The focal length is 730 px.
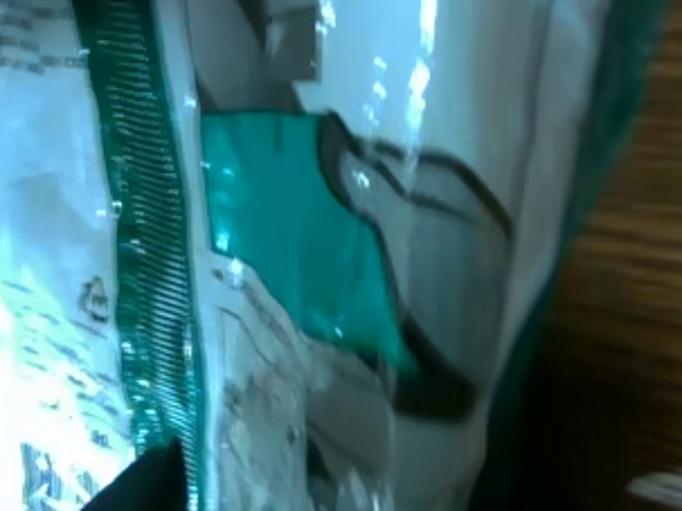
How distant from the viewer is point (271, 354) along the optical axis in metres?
0.09

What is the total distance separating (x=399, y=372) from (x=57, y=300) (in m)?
0.08

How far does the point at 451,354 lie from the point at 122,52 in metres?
0.06

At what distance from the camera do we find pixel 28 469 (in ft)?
0.53

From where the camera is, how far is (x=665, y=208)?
0.07m

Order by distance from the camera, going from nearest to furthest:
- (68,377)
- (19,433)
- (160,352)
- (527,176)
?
(527,176)
(160,352)
(68,377)
(19,433)

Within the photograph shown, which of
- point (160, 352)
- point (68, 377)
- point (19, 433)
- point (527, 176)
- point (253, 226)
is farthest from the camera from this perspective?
point (19, 433)

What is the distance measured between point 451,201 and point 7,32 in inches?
3.46

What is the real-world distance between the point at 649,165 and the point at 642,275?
0.01 m

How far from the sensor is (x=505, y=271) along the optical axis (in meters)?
0.07

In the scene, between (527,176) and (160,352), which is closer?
(527,176)

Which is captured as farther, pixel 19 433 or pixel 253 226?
pixel 19 433

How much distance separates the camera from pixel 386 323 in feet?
0.24

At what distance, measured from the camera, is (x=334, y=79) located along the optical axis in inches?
2.85

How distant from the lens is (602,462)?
8.8 cm

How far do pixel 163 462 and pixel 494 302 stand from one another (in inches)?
1.74

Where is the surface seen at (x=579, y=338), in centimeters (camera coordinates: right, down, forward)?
(2.7, 0.9, 8.4)

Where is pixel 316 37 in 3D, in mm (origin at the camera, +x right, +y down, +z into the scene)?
(-2, -22, 73)

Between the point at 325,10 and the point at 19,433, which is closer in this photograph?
the point at 325,10

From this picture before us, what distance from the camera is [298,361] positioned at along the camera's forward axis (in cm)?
8.6

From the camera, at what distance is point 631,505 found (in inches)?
3.45

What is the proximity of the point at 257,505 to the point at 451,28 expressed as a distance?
0.07 m

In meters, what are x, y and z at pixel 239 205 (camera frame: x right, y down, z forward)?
(-0.012, -0.006, 0.088)
